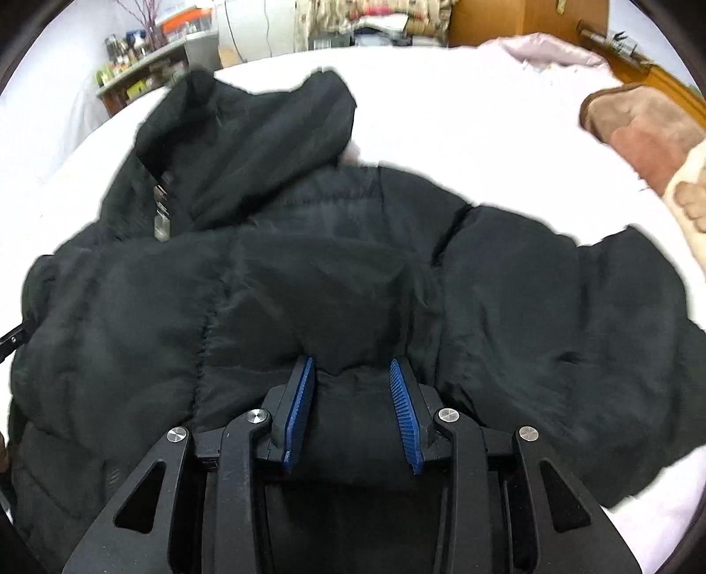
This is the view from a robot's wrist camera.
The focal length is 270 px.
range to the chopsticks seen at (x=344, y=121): not in frame
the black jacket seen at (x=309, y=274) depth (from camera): 10.4 cm
